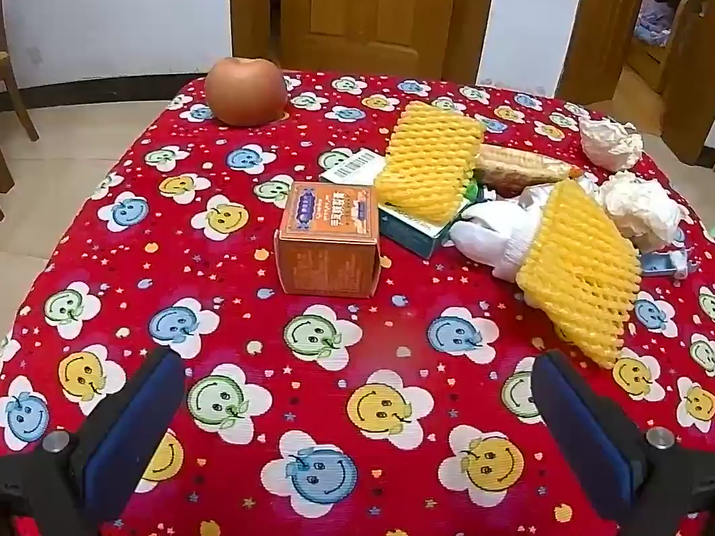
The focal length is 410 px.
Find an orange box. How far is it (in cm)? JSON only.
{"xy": [329, 239], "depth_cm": 19.5}
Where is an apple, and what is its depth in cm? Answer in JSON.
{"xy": [246, 91], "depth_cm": 33.6}
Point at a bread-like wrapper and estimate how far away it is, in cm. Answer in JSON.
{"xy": [521, 168], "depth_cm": 27.9}
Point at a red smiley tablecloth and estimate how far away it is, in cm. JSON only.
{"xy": [366, 461], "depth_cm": 15.5}
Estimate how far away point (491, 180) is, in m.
0.29
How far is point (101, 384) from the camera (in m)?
0.16
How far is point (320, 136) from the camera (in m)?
0.35
